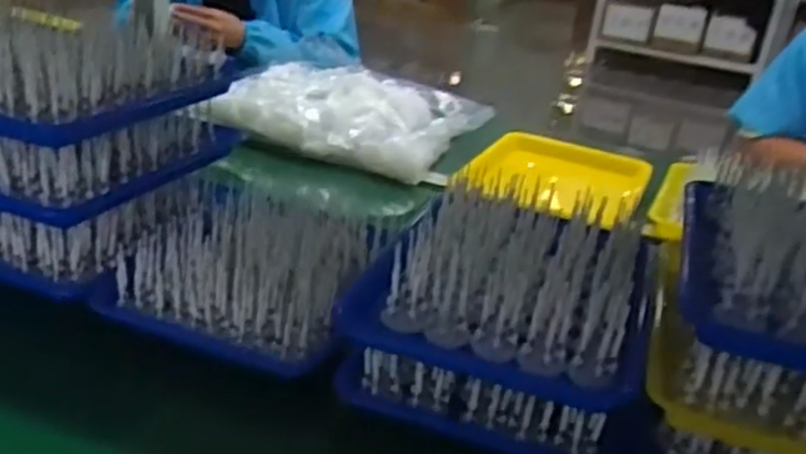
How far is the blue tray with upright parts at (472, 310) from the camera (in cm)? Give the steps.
Endpoints: (342, 297), (640, 387)
True size ~ 28.5 cm
Size in the image = sqrt((640 - 342)**2 + (387 - 297)**2) = 311 px
Focal length ~ 790 px
Distance = focal length * true size / size in the image = 790 * 28.5 / 311 = 72.4 cm
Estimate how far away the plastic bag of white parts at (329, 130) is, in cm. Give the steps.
Endpoints: (199, 107), (493, 114)
True size ~ 50.8 cm
Size in the image = sqrt((493 - 199)**2 + (114 - 107)**2) = 294 px
Distance = focal length * true size / size in the image = 790 * 50.8 / 294 = 136.5 cm
